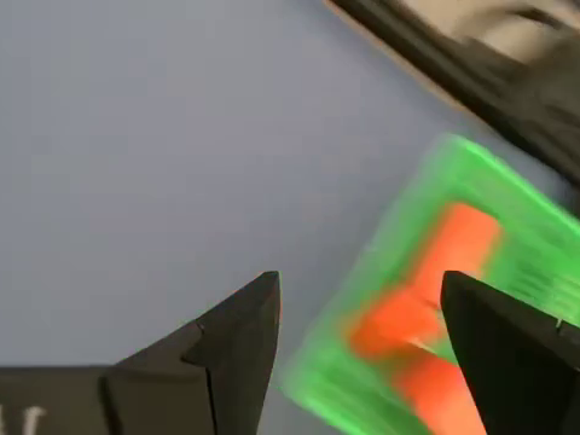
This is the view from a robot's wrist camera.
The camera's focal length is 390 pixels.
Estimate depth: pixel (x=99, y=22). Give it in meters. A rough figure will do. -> Maybe 0.24 m.
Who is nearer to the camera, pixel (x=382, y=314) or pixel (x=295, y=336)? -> Pixel (x=382, y=314) is closer.
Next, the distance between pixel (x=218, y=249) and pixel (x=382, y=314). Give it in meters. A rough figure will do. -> I get 0.10 m.
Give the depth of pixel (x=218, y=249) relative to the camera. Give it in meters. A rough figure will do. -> It's about 0.23 m away.
